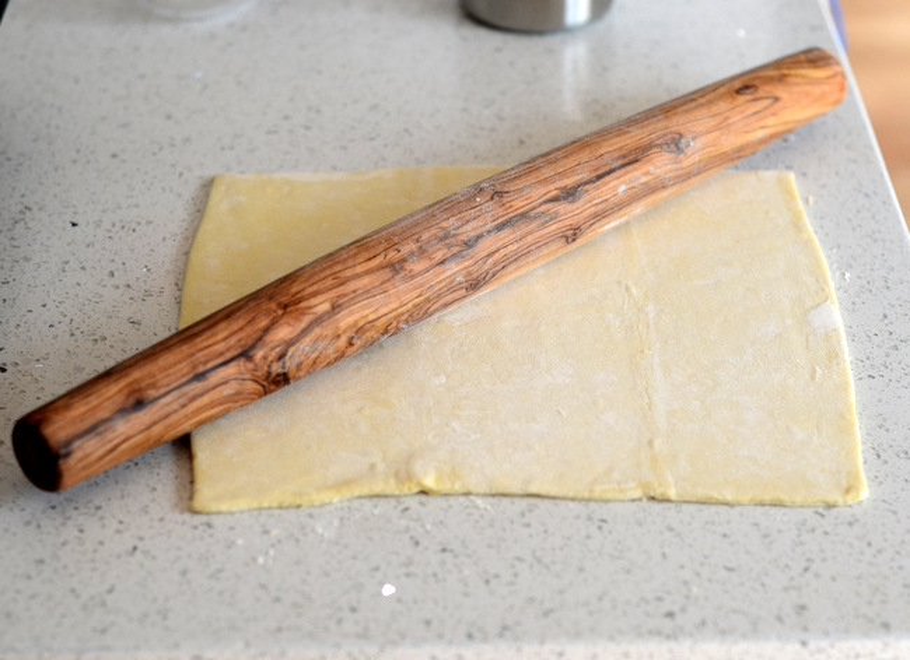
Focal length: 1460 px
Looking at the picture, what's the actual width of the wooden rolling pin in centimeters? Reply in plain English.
To fit around the wooden rolling pin, the fingers should spread 4.6 centimetres.

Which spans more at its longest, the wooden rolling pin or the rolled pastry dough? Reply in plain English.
Of the wooden rolling pin and the rolled pastry dough, the one you would call bigger is the wooden rolling pin.

